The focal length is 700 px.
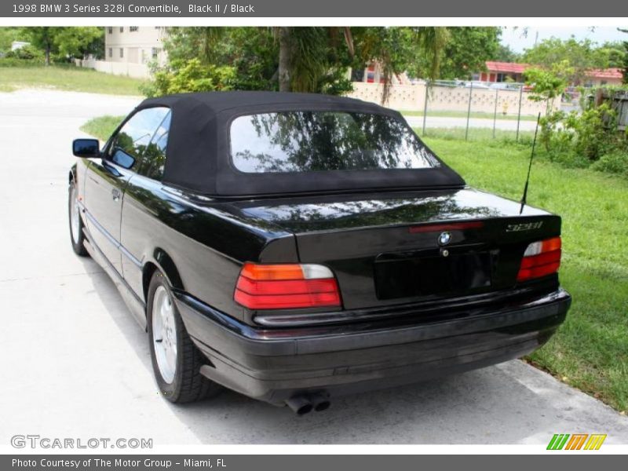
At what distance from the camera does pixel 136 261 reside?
4152 millimetres

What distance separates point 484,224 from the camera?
3.31 metres

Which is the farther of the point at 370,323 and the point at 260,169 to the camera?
the point at 260,169

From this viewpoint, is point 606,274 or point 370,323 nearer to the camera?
point 370,323

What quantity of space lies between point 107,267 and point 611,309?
3760 millimetres

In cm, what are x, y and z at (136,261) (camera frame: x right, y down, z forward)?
(-106, 16, 416)

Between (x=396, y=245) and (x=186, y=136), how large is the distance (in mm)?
1588

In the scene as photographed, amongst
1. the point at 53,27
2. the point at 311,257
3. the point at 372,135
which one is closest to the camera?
the point at 311,257

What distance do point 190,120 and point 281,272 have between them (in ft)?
5.07

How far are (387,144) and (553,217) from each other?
1127 mm

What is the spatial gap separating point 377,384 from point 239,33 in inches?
555

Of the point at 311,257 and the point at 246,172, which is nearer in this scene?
the point at 311,257

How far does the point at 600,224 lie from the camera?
8234 millimetres

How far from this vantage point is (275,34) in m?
10.7

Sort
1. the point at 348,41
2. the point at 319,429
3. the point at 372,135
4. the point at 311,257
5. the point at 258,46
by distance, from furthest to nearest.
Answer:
the point at 258,46, the point at 348,41, the point at 372,135, the point at 319,429, the point at 311,257

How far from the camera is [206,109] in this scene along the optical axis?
408cm

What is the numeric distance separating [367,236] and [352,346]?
478 millimetres

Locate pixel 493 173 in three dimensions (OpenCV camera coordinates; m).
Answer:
(3.12, -1.07, 12.12)

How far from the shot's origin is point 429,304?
320 centimetres

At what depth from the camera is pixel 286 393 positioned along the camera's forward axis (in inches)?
118

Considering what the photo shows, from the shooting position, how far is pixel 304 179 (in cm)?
376

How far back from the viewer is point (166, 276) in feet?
11.9

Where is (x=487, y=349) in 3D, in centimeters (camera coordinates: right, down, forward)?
(83, 55, 334)
